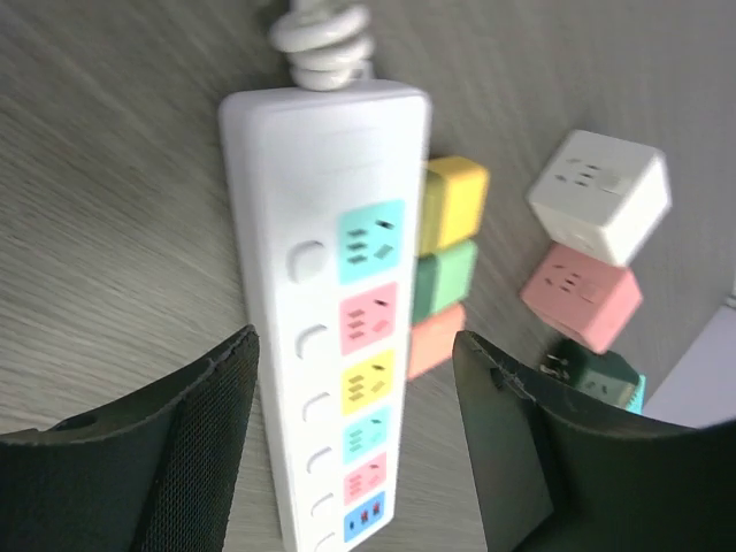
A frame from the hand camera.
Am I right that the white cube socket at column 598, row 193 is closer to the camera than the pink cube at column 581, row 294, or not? Yes
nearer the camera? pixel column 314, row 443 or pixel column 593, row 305 Pixel column 314, row 443
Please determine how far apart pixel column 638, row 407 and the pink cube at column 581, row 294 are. 0.199 metres
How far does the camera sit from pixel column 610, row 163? 0.276 metres
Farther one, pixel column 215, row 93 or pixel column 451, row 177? Pixel column 451, row 177
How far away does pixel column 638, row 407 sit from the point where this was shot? 0.442 metres
